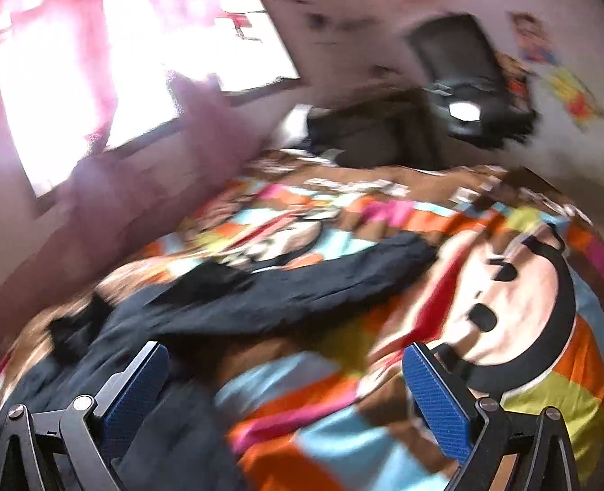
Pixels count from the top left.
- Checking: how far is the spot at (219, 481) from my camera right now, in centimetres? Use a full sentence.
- The spot at (219, 481) is at a depth of 16.0 cm.
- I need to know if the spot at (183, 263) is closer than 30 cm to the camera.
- nope
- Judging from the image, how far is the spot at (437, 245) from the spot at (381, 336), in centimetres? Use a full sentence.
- Between the spot at (437, 245) and the spot at (381, 336), the distance is 21.3 cm.
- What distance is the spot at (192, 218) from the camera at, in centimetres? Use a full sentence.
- From the viewpoint of this photo, the spot at (192, 218) is 121.0 cm away.
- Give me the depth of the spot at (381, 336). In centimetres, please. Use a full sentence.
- The distance from the camera to the spot at (381, 336) is 34.3 cm.
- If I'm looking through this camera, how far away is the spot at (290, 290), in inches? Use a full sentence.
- The distance from the camera to the spot at (290, 290) is 16.7 in.
